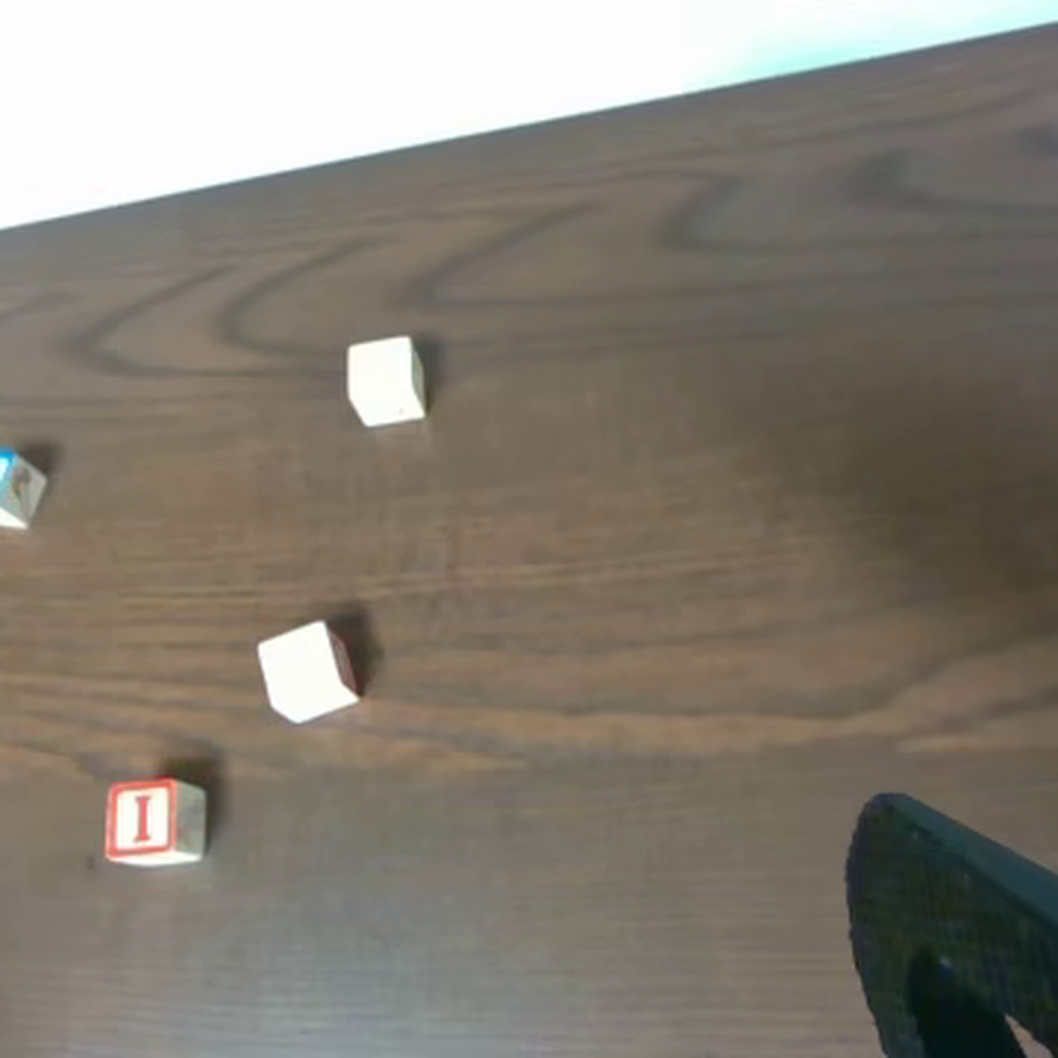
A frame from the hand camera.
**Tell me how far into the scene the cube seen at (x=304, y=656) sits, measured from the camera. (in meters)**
0.400m

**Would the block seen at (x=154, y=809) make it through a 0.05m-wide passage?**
Yes

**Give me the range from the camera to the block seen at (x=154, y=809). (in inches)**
15.3in

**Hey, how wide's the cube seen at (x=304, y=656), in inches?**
1.4in

